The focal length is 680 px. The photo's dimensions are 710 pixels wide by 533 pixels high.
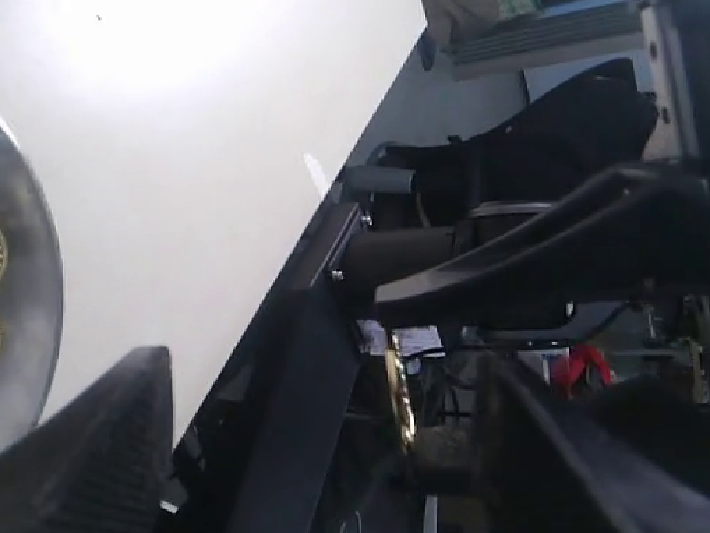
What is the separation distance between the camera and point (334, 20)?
569 mm

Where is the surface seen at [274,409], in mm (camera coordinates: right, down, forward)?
(-56, 97, 477)

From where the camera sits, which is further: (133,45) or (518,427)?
(133,45)

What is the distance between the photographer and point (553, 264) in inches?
7.82

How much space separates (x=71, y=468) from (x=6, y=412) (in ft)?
0.74

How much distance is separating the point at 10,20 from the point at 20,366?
0.15m

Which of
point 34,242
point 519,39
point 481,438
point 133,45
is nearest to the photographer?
point 481,438

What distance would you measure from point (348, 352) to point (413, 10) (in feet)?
1.38

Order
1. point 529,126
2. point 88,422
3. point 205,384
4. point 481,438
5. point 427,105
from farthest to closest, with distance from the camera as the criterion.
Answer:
point 427,105 → point 529,126 → point 205,384 → point 481,438 → point 88,422

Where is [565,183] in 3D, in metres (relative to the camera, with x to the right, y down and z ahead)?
(0.397, -0.158, 1.313)

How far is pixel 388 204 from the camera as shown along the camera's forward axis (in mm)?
1400

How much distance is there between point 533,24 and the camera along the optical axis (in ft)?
9.78

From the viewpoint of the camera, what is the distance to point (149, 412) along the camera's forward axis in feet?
0.34

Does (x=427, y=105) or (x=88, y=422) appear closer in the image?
(x=88, y=422)

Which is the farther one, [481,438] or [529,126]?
[529,126]

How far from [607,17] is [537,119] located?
1778 millimetres

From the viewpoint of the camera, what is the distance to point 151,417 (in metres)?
0.10

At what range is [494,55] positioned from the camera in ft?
9.96

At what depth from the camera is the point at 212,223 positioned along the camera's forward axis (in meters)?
0.41

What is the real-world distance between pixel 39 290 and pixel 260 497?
0.26 metres

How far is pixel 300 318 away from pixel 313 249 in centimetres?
5.6

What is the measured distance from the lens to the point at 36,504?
2.76 inches

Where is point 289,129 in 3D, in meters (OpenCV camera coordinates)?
(-0.048, -0.100, 0.494)
